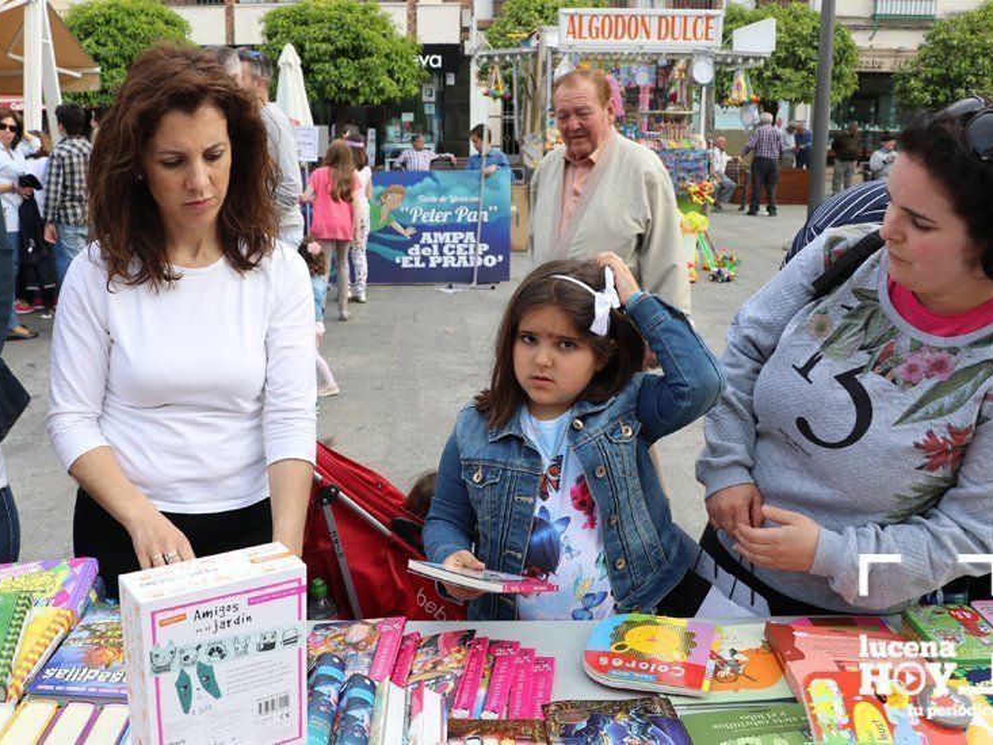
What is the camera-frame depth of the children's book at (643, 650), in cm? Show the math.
Edge pixels: (583, 651), (713, 664)
Real span across the line of sight: about 24.0 cm
Span in pixels = sqrt((713 - 583)^2 + (664 - 651)^2) = 131 px
Focal length: about 890 px
Depth = focal length * real span / span in pixels = 890 * 24.0 / 131 = 163.1 cm
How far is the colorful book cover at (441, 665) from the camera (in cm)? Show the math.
Edge pixels: (471, 629), (447, 698)
Real span across the line of sight: about 13.3 cm
Span in pixels = sqrt((471 - 447)^2 + (698 - 629)^2) = 73 px
Depth = focal length * real span / span in pixels = 890 * 13.3 / 73 = 162.2 cm
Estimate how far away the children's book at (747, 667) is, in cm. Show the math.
Edge pixels: (706, 693), (793, 693)
Real span across the line of sight: about 15.7 cm
Span in pixels = 793 - 706 = 87 px
Depth = focal length * real span / span in pixels = 890 * 15.7 / 87 = 160.6 cm
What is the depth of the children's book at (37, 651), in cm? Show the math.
Edge pixels: (71, 610), (6, 699)
Real span across the line of sight: about 18.9 cm
Span in pixels = sqrt((71 - 6)^2 + (699 - 610)^2) = 110 px
Depth = focal length * real span / span in pixels = 890 * 18.9 / 110 = 152.9 cm
